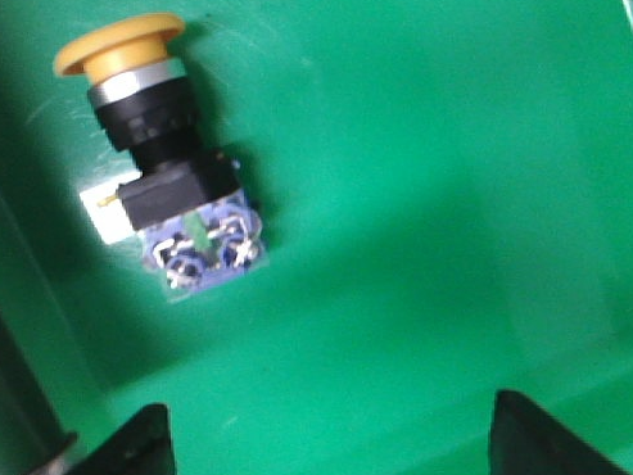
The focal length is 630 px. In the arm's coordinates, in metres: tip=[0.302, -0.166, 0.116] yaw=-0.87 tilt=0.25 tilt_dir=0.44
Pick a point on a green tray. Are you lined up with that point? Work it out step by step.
Green tray: pixel (492, 170)
Going straight down, the gripper lands at: (319, 326)
Error right in the image ≈ 0.063 m
Error up in the image ≈ 0.054 m
Image right, in the arm's axes = (cos(yaw), sin(yaw)) = (cos(-0.87), sin(-0.87)) = (0.645, -0.764)
Image up, in the arm's axes = (-sin(yaw), cos(yaw)) = (0.764, 0.645)
Move = error right × image right + error up × image up = 0.063 × (0.645, -0.764) + 0.054 × (0.764, 0.645) = (0.082, -0.013) m
Goal = tip + move = (0.302, -0.166) + (0.082, -0.013) = (0.384, -0.179) m
Length of the move = √(0.082² + (-0.013)²) = 0.083 m
Lined up (within 0.02 m)? 0.083 ≥ 0.02, so no
